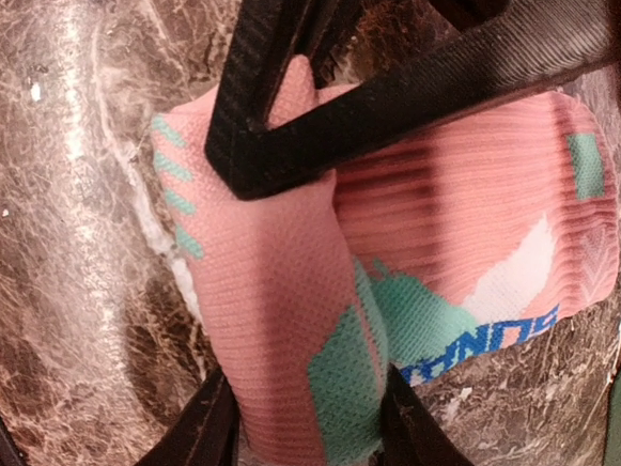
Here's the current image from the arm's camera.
(1) distance from point <180, 200> to point <438, 339>? Report lengths in m. No need to be exact.
Solution: Roughly 0.07 m
(2) Of point <180, 200> and point <168, 414>, which is a longer way from the camera?
Solution: Point <168, 414>
(3) Quick one: depth of point <412, 265>? Report lengths in m. No need to be exact.
Solution: Roughly 0.09 m
(4) Estimate depth: point <438, 339>. Report lengths in m. No need to be exact.
Solution: Roughly 0.09 m
